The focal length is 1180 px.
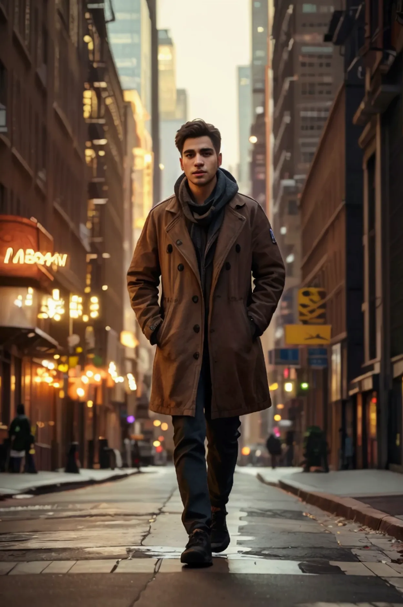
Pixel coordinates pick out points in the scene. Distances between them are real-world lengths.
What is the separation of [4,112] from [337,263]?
2276 centimetres

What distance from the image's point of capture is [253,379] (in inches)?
272

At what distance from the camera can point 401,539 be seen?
8.92 meters

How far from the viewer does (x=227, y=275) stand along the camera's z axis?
6781mm

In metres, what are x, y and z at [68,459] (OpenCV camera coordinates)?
(-3.77, 4.43, 33.38)

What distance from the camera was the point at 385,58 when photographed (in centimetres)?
2877

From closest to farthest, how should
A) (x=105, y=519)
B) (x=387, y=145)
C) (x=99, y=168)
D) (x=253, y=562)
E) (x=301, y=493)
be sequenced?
(x=253, y=562)
(x=105, y=519)
(x=301, y=493)
(x=387, y=145)
(x=99, y=168)

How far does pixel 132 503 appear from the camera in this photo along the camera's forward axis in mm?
14328

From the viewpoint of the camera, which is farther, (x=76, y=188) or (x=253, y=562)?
(x=76, y=188)

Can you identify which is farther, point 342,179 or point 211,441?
point 342,179

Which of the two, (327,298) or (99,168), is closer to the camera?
(327,298)

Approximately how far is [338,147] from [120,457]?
55.3ft

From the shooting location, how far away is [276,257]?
7.09m

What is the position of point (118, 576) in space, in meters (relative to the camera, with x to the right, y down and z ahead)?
(-0.42, 1.36, 5.88)

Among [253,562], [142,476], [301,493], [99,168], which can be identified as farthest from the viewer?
[99,168]

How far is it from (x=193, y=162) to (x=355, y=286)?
129 feet

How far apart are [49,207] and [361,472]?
718 inches

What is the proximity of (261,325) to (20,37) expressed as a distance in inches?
1122

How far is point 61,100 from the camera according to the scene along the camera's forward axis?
4553cm

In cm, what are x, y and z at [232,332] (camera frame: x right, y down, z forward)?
(18, 17, 675)

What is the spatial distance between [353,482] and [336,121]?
102ft

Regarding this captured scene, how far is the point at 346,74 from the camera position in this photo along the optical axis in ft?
151

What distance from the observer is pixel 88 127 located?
2354 inches
